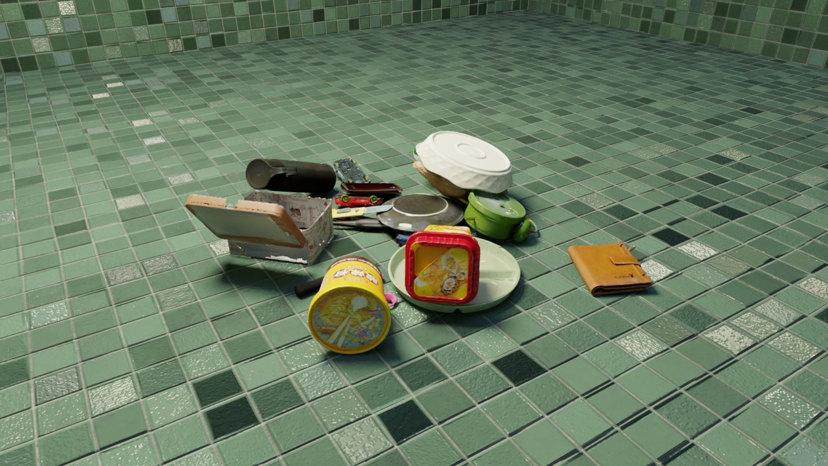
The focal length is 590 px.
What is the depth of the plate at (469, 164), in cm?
121.7
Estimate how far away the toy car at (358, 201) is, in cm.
127.6
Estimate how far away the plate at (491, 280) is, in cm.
103.7
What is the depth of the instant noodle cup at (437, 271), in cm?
95.7
